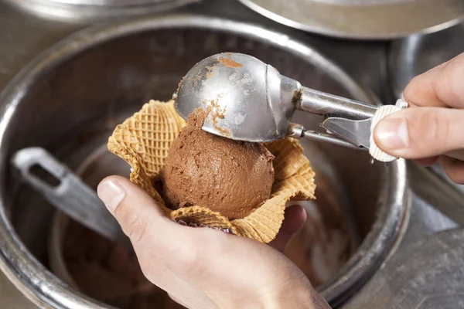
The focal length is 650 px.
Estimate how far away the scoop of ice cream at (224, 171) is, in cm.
37.0
